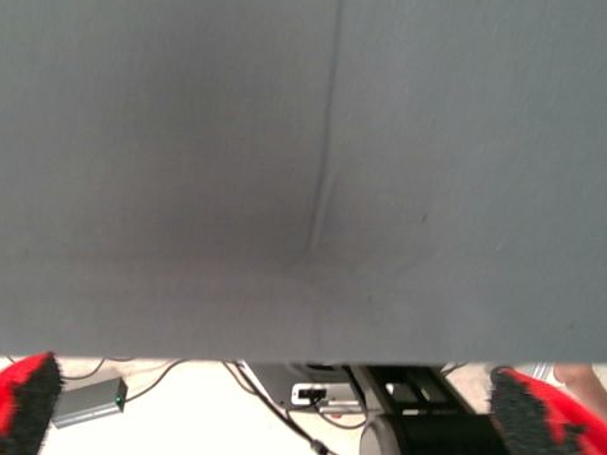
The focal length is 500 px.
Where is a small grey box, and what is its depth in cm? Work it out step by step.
Pixel: (100, 399)
Opposite edges: (85, 386), (93, 418)
Size in pixels = √((93 − 85)² + (418 − 386)²) = 33 px
Physical size ≈ 10.4 cm
Distance from the camera = focal length × physical size ÷ size in pixels = 500 × 10.4 ÷ 33 = 157.6 cm
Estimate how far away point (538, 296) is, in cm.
23.8
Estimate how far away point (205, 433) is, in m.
1.644
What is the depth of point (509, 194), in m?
0.211
